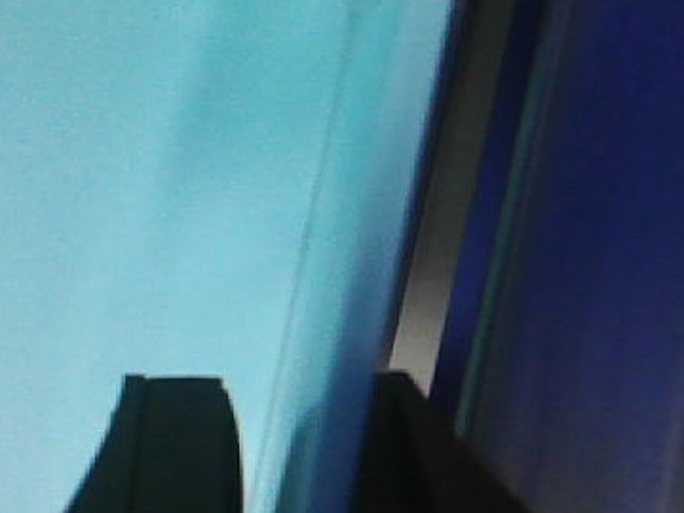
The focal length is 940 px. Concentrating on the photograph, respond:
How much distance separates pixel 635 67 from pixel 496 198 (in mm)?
38

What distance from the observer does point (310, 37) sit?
0.203m

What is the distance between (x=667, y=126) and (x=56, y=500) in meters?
0.143

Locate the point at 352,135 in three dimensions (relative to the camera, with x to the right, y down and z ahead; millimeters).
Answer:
(2, -25, 191)

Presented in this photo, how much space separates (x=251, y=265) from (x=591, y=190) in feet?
0.230

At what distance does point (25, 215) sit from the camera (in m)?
0.190

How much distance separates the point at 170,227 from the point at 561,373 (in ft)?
0.272

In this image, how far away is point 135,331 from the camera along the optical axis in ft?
0.637

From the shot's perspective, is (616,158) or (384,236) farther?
(616,158)

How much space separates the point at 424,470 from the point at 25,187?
0.127m

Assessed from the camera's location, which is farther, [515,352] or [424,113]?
[515,352]

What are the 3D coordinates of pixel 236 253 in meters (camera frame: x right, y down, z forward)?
(-0.022, -0.001, 0.199)

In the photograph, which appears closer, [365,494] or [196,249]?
[365,494]

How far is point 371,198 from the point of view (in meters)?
0.100

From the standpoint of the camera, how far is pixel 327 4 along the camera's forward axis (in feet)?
0.669

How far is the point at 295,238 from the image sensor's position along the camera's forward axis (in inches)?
7.93

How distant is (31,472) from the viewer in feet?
0.624

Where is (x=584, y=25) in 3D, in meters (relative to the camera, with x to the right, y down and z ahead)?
(0.049, -0.047, 0.194)

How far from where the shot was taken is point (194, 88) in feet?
0.650

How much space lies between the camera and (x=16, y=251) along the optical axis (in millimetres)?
190
